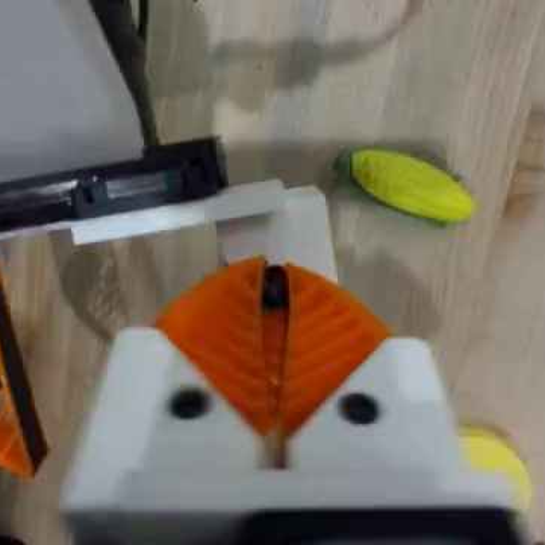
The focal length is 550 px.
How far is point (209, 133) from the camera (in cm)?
36.7
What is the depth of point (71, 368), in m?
0.401
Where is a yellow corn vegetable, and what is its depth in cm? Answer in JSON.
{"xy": [412, 186], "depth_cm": 33.7}
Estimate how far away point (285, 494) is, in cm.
10.3
